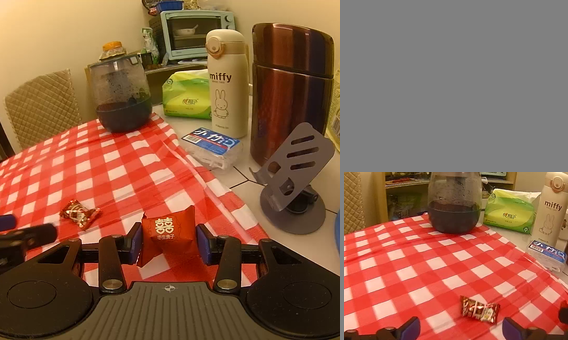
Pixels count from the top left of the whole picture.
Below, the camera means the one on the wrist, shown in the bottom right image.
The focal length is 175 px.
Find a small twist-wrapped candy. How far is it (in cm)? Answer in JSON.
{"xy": [480, 309], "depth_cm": 21.0}
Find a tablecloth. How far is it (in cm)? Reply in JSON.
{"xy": [372, 269], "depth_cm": 27.1}
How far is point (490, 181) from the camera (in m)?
1.004
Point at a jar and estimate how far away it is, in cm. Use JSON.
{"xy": [454, 199], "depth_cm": 34.2}
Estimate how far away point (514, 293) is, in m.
0.251
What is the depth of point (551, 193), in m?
0.305
